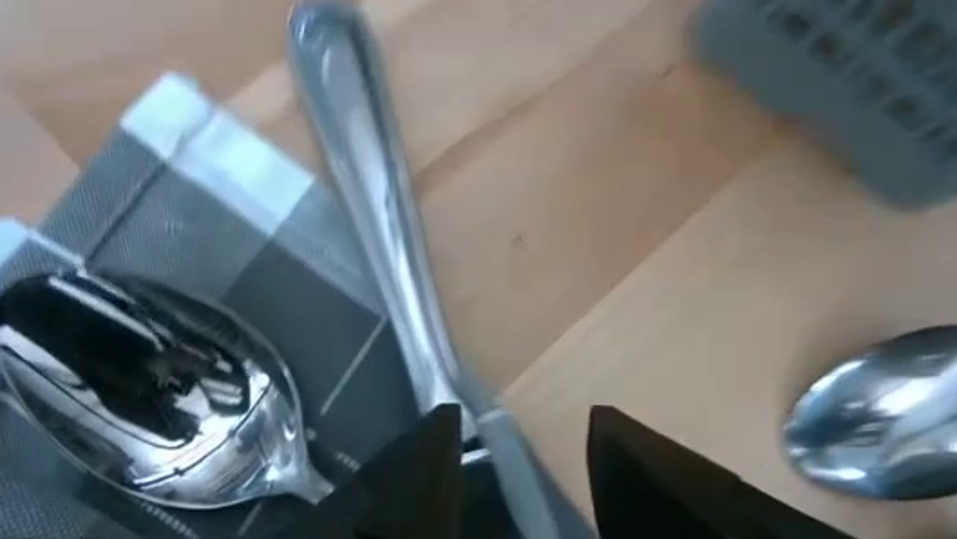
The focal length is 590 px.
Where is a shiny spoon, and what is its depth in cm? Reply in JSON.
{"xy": [158, 391], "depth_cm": 11.1}
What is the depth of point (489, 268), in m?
0.138
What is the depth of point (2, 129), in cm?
13.0
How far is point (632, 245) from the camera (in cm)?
14.3
